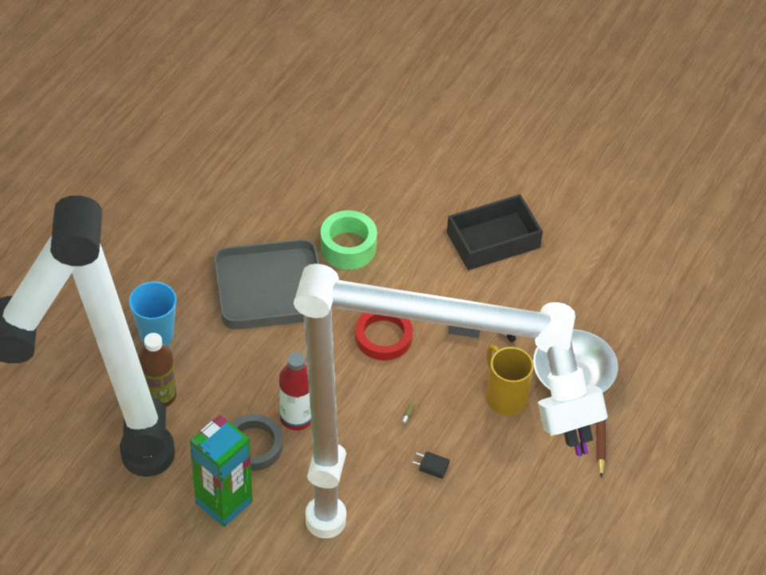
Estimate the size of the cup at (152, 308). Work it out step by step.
Actual span ≈ 9.6 cm
Endpoints: (152, 282), (152, 332)
Span in the image = 332 - 282 = 50 px
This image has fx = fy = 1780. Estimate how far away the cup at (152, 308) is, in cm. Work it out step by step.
Depth = focal length * actual span / span in the image = 1780 * 9.6 / 50 = 341.8 cm
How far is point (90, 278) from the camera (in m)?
2.70
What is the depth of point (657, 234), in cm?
349.9
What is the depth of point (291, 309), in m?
3.35
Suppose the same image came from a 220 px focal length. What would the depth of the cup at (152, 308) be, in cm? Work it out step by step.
Depth = focal length * actual span / span in the image = 220 * 9.6 / 50 = 42.2 cm
